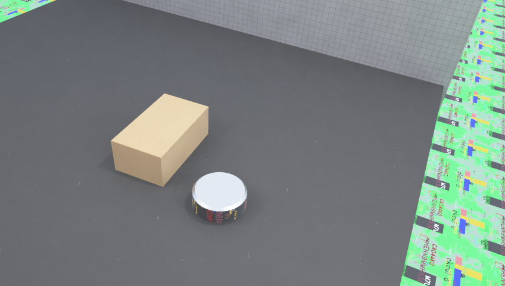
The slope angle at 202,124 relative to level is 90 degrees.
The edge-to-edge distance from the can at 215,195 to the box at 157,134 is 5.7 cm.
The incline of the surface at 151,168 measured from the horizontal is 90 degrees.
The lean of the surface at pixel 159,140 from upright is 90 degrees.
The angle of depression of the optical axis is 38 degrees.
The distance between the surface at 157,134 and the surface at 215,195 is 14.9 cm.
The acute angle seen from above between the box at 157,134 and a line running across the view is 68 degrees.
